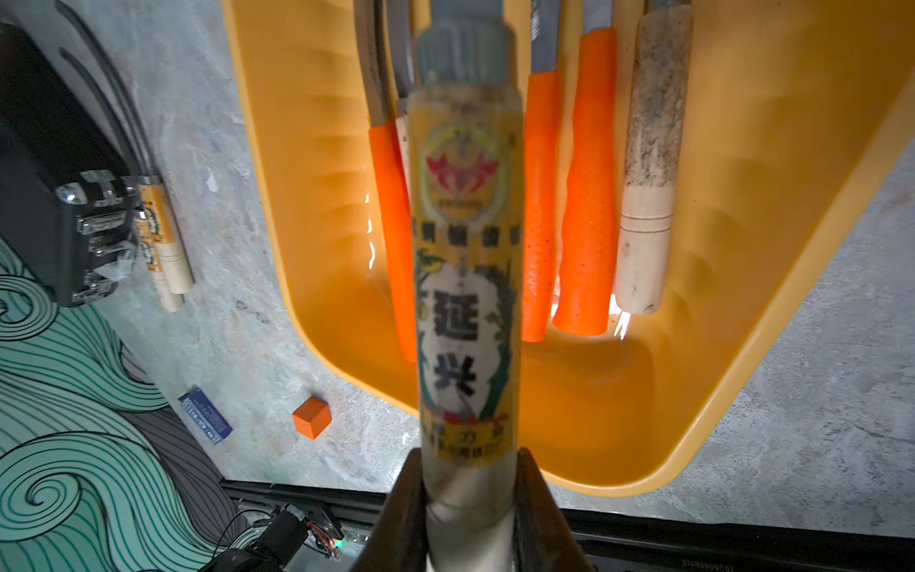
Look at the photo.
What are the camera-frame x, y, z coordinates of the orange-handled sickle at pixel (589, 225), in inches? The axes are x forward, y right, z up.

[6.7, 2.6, 1.1]

